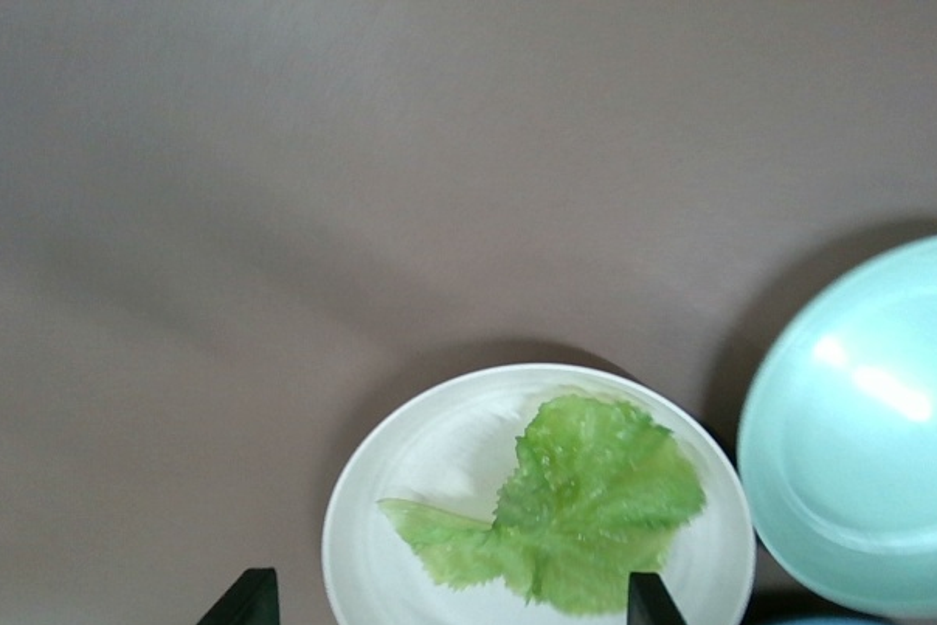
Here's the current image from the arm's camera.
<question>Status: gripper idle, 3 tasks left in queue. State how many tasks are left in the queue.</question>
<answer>3 tasks</answer>
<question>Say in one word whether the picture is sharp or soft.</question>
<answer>Soft</answer>
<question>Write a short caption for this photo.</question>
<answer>Lettuce leaf on a white plate</answer>
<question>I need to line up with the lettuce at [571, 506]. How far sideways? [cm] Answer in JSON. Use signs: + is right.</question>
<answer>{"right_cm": 5.3}</answer>
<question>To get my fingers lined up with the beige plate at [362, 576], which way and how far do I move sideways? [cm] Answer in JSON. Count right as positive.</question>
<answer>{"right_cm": -6.1}</answer>
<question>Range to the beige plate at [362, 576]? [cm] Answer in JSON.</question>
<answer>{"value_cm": 33.2}</answer>
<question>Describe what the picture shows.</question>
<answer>A green lettuce leaf lies on a white plate beside an empty turquoise dish on a greyish-brown surface, with two dark gripper tips at the bottom edge.</answer>
